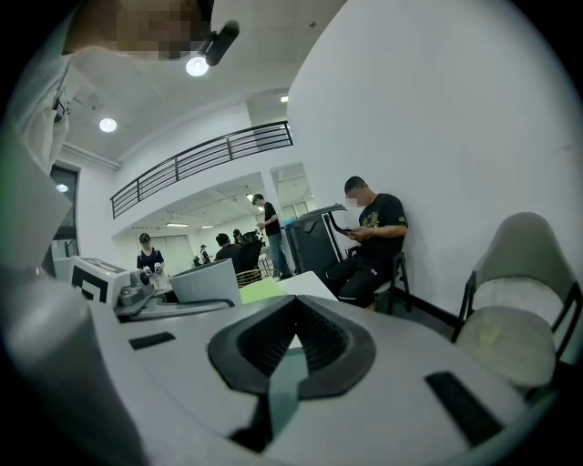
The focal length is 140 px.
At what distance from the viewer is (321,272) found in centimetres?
136.5

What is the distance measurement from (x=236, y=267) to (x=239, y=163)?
231.4 centimetres

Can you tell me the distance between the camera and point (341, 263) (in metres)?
1.129

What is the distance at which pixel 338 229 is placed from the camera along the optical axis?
1358mm

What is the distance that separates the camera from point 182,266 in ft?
15.639

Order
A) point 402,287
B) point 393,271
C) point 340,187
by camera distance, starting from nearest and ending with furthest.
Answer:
1. point 393,271
2. point 402,287
3. point 340,187

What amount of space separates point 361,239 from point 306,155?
84.14 inches

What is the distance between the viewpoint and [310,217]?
1.352 metres

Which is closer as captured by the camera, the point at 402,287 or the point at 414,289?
the point at 414,289

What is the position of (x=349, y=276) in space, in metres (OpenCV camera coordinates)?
(0.447, 0.360, 1.042)

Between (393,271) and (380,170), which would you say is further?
(380,170)

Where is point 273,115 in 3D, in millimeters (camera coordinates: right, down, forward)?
(-777, -4501, 4363)

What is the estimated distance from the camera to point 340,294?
2.713ft

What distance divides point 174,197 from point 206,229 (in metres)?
3.060

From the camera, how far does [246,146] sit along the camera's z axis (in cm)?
293.7

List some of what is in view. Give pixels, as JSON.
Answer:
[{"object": "cup", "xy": [205, 282]}]

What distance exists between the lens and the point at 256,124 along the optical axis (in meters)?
4.235

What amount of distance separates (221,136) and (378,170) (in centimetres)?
361.5
